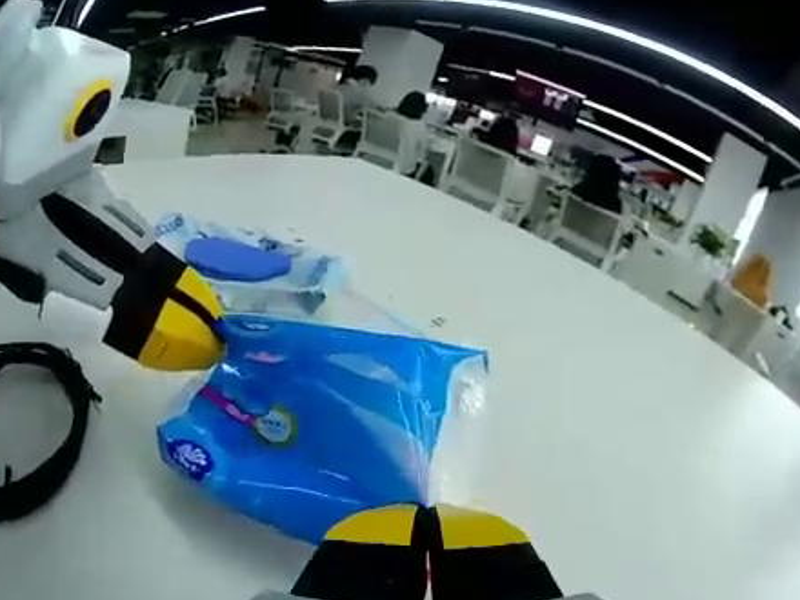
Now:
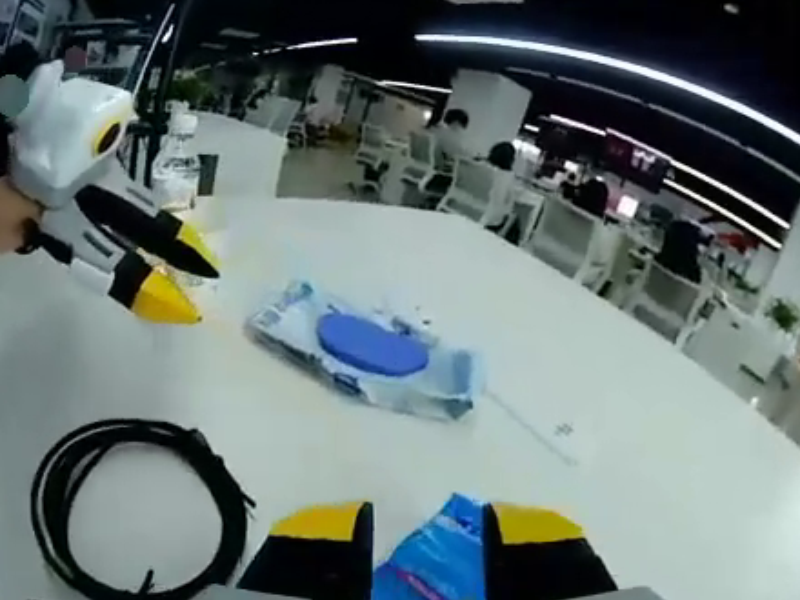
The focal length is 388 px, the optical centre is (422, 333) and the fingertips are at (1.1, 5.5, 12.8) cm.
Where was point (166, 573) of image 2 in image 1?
[21, 467]
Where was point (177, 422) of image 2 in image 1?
[53, 343]
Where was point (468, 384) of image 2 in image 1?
[321, 278]
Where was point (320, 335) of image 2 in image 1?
[188, 256]
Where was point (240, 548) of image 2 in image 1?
[81, 436]
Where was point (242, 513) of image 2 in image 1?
[87, 407]
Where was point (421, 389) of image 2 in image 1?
[275, 287]
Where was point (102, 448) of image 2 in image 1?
out of view
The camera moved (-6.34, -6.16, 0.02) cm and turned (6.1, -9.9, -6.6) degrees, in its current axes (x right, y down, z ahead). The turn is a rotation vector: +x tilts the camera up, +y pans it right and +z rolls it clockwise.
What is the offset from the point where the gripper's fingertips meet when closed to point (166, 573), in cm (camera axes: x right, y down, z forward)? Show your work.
Same point in image 1: (21, 467)
Lens distortion: too large to triangulate
Estimated depth ≈ 13.9 cm
Right of the camera ≈ -13.4 cm
Down from the camera ≈ 12.5 cm
From the fingertips = (right, down, depth) - fingertips = (-13.4, 12.5, 13.9) - (1.1, 5.5, 12.8) = (-14.5, 7.0, 1.1) cm
Between the fingers? no
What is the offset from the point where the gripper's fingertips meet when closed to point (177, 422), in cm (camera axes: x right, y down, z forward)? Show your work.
Same point in image 1: (53, 343)
Lens distortion: too large to triangulate
Estimated depth ≈ 22.6 cm
Right of the camera ≈ -17.1 cm
Down from the camera ≈ 6.2 cm
From the fingertips = (right, down, depth) - fingertips = (-17.1, 6.2, 22.6) - (1.1, 5.5, 12.8) = (-18.2, 0.7, 9.8) cm
Between the fingers? no
